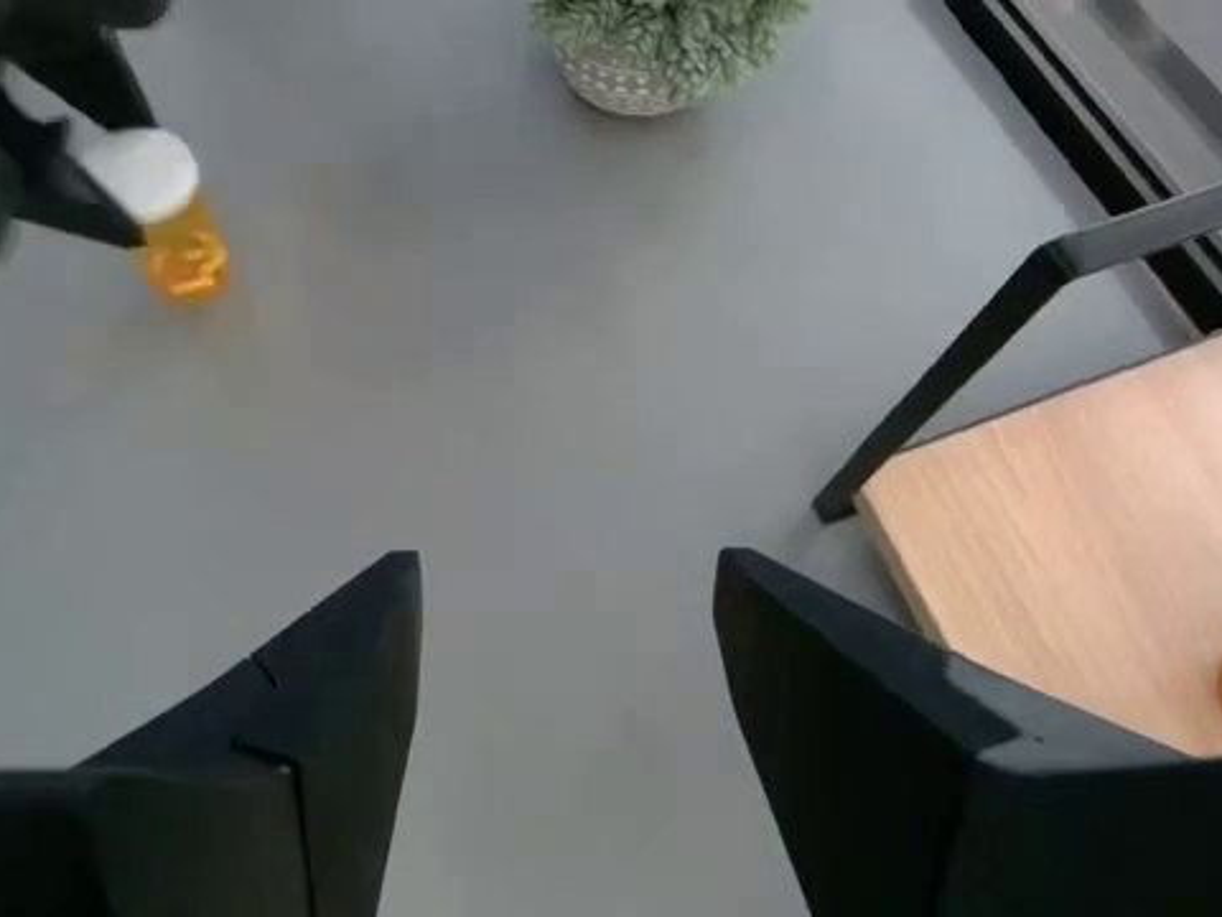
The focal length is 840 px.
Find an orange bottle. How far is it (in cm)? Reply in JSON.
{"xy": [138, 161], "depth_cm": 33.1}
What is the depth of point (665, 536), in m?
0.35
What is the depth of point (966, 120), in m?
0.42
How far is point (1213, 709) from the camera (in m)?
0.27
